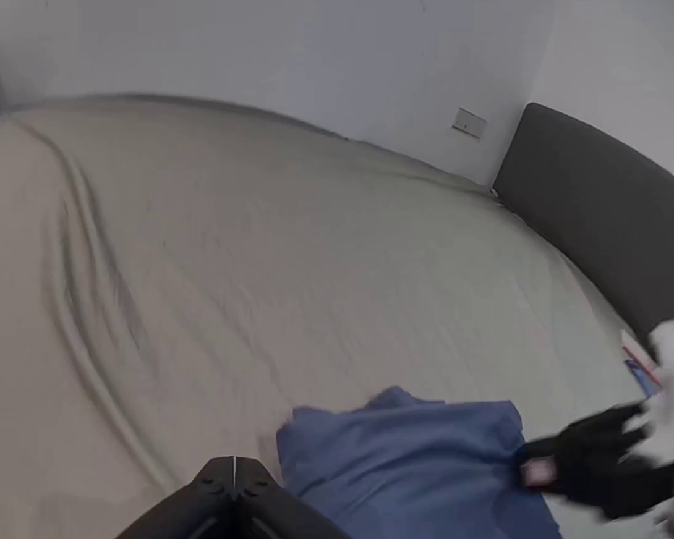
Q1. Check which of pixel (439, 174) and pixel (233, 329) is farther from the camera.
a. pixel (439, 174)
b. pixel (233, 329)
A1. a. pixel (439, 174)

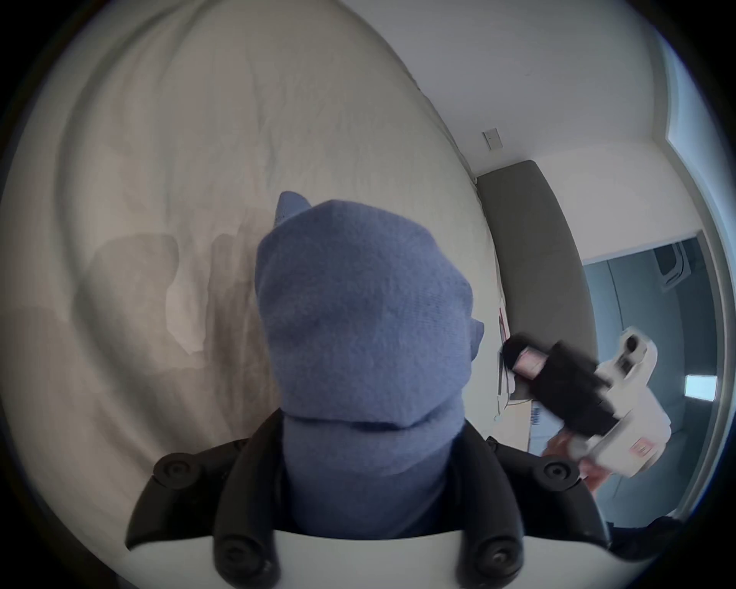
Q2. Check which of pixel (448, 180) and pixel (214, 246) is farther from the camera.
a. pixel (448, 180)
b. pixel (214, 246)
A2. a. pixel (448, 180)

